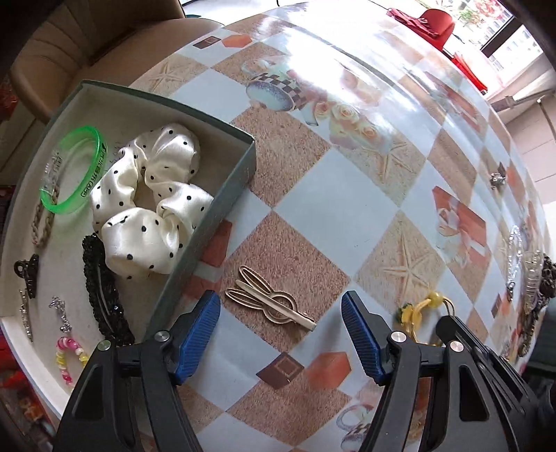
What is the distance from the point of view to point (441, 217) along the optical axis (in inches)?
5.57

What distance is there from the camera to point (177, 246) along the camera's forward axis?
9.1cm

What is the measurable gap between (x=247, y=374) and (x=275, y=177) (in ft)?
0.42

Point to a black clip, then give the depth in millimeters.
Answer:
[104, 296], 100 millimeters

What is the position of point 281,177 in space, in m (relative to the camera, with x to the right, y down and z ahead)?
(0.001, -0.038, 0.132)

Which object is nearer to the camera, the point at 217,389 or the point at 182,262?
the point at 182,262

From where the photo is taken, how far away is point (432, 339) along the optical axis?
129 millimetres

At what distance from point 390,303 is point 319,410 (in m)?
0.09

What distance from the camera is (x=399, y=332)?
74 mm

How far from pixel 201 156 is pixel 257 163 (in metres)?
0.04

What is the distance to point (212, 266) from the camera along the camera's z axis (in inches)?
4.81

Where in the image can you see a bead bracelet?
(70, 358)

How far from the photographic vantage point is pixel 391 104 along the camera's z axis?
5.93 inches

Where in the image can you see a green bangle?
(73,170)

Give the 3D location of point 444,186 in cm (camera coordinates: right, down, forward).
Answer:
(14.6, -4.5, 14.6)

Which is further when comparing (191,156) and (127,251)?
(191,156)

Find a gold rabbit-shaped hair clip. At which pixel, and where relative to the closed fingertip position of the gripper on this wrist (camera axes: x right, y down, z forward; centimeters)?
(271, 301), offset (-0.5, 0.2, -1.0)

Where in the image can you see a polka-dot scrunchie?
[149,209]

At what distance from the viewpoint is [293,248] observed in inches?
5.03

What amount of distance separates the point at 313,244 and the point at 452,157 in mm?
174

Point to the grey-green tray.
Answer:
[222, 205]

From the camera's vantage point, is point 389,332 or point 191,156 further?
point 191,156

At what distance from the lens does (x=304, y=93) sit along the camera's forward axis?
0.468ft
